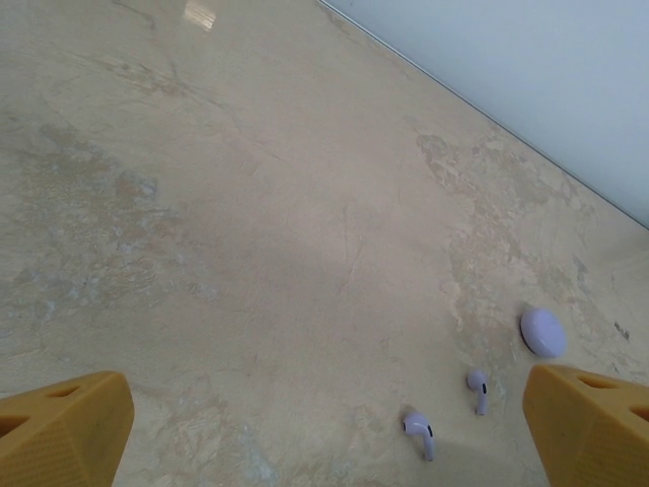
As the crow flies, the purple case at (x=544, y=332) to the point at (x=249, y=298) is 11.4 inches.
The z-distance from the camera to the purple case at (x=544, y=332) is 14.7 inches.
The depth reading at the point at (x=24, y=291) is 7.6 inches.
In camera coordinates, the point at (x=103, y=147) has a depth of 9.8 inches.
